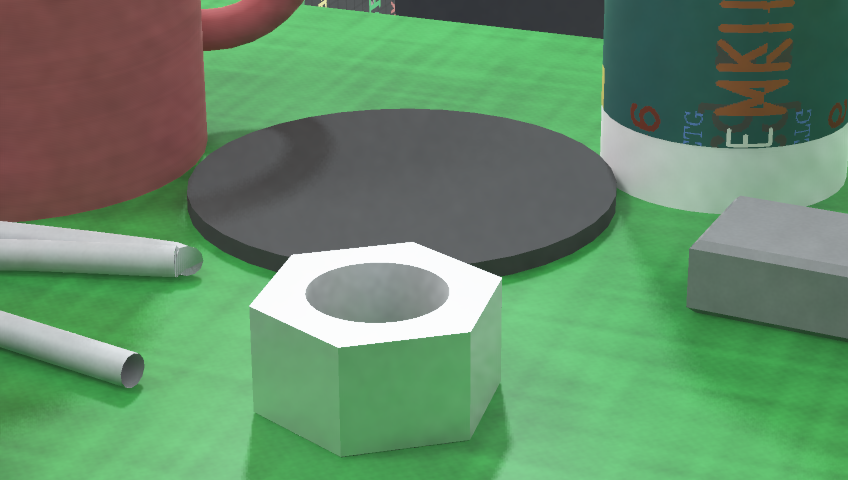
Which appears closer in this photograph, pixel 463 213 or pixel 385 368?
pixel 385 368

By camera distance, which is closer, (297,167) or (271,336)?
(271,336)

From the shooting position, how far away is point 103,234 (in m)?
0.406

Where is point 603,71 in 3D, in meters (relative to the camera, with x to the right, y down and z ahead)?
(0.039, -0.037, 0.446)

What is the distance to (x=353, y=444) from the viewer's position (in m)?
0.335

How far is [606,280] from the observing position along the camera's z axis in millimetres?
400

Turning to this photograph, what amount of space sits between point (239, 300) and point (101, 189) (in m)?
0.058

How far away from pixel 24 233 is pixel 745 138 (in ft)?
0.491

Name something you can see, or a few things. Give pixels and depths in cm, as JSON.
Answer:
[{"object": "coaster", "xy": [404, 189], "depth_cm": 43.4}]

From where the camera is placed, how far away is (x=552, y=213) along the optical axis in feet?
1.381

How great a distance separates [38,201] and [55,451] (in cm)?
10.2

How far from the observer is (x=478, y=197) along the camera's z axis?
429 millimetres

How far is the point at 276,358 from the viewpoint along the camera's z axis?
34.0 cm

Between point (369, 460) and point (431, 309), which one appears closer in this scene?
point (369, 460)

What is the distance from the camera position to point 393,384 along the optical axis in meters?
0.332

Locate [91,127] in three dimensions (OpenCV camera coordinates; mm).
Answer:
(-70, -24, 427)

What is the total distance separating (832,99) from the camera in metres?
0.429

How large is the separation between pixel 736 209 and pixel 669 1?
0.165ft
